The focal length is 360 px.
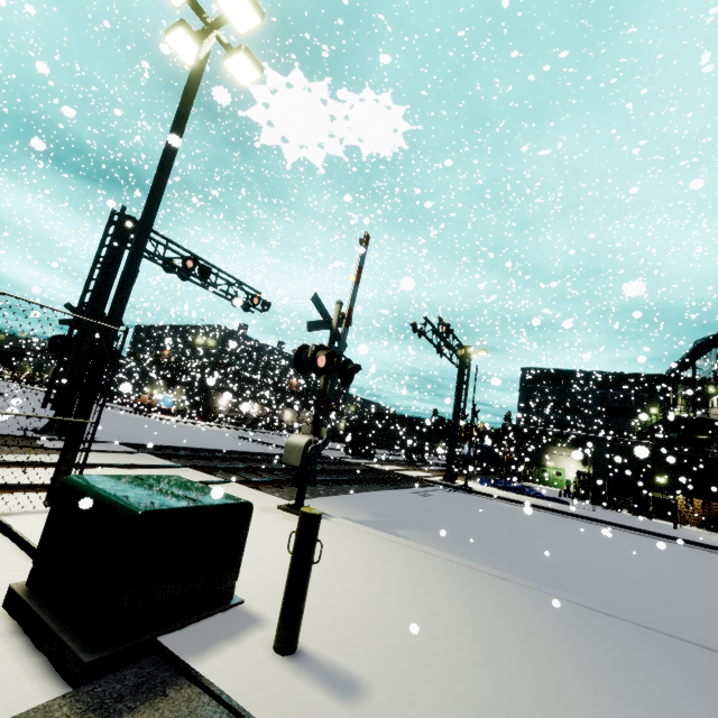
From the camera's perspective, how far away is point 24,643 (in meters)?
2.87

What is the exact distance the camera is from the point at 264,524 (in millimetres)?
6766

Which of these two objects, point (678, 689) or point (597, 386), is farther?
point (597, 386)

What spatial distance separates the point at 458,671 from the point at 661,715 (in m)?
1.81

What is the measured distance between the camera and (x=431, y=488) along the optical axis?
802 inches

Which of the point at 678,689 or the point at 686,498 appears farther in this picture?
the point at 686,498

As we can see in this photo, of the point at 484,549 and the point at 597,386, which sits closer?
the point at 484,549

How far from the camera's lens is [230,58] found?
817cm

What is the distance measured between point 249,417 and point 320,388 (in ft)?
169

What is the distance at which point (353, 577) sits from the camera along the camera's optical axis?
16.5 feet

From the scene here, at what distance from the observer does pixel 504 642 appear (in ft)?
13.0

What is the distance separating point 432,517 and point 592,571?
14.8ft

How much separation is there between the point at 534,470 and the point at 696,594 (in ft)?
134

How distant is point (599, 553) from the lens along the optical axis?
11.0 m

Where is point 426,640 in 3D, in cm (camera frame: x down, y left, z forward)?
(292, -70, 373)

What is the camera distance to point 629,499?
2688 centimetres

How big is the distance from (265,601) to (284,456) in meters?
4.22

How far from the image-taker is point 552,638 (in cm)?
427

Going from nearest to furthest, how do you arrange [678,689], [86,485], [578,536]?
[86,485], [678,689], [578,536]

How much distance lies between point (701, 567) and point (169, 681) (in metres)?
16.3

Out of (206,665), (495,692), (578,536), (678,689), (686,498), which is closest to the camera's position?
(206,665)

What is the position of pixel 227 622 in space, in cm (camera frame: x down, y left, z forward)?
(249, 125, 340)

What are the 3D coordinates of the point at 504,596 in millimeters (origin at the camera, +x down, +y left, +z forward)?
(3524, -2158, 5332)
